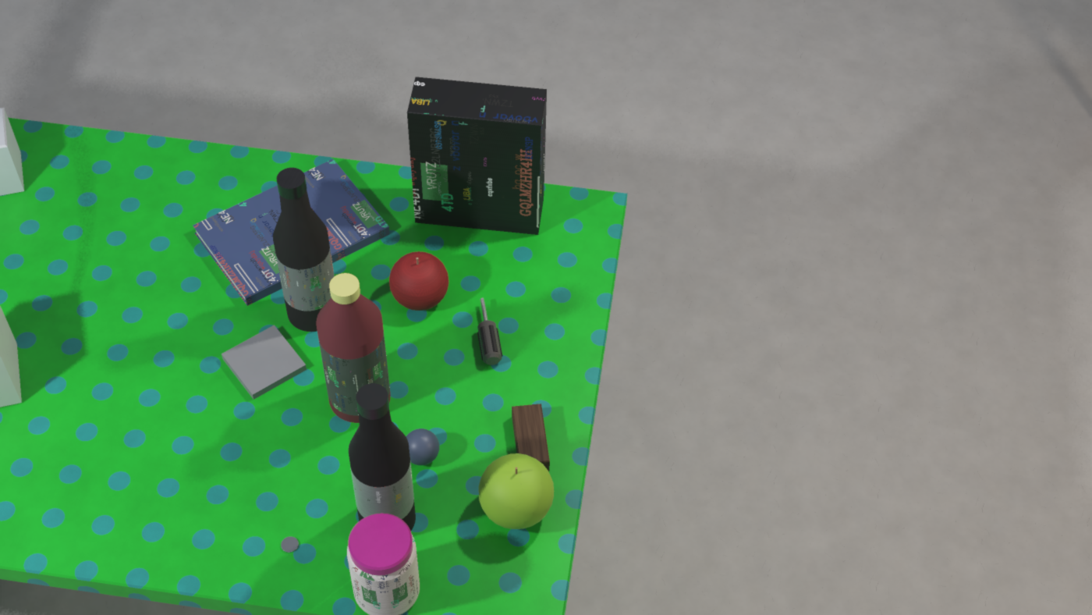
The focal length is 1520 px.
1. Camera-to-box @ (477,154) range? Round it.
Approx. 1.8 m
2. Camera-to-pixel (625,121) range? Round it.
Approx. 3.0 m
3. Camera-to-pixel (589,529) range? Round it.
Approx. 2.4 m
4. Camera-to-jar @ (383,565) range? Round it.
Approx. 1.5 m
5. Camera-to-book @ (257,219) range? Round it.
Approx. 1.8 m
